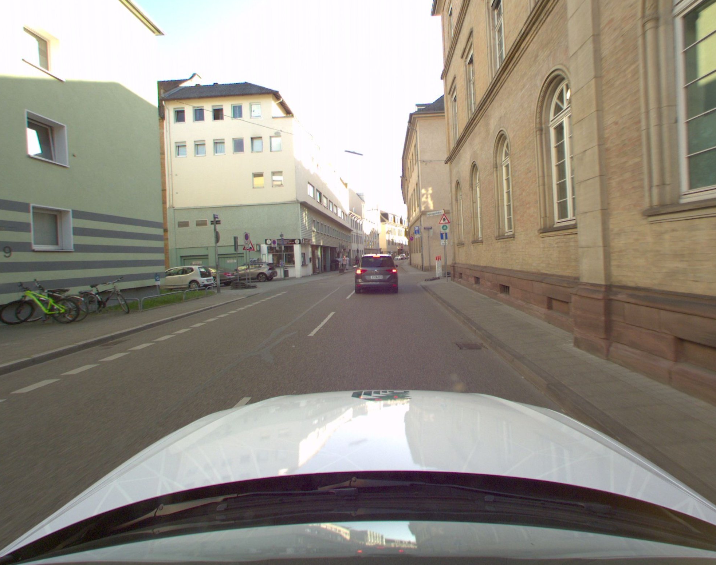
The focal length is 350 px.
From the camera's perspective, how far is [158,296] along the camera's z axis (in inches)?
613

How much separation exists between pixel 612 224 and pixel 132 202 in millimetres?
16466

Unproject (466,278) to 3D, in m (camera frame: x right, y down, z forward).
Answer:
(4.44, -0.18, 14.09)

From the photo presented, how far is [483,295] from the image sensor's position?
11.0 m

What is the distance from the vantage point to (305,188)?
32.7 m

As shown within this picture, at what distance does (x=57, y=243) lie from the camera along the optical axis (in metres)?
12.0

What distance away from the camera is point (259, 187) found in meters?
30.0

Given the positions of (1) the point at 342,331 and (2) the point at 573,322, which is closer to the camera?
(2) the point at 573,322

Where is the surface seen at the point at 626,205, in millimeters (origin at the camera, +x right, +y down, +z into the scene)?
(3221, -903, 3997)

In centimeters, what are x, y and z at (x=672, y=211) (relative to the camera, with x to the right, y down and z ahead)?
(313, -70, 331)

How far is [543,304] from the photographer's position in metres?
6.95

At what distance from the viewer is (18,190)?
10.3m

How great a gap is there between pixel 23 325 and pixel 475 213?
14.1 meters

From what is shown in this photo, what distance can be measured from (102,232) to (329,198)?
33.6 m

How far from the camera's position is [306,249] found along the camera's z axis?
33.5 m

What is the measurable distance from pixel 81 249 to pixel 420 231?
2217 centimetres

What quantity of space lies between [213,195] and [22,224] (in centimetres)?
2084

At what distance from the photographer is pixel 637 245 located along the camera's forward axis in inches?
154

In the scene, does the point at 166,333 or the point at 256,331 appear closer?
the point at 256,331

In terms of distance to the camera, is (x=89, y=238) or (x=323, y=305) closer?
(x=323, y=305)

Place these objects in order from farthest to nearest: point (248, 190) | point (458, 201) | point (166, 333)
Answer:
1. point (248, 190)
2. point (458, 201)
3. point (166, 333)

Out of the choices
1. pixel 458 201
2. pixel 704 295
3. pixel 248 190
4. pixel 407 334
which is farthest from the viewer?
pixel 248 190

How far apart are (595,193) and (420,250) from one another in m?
28.1
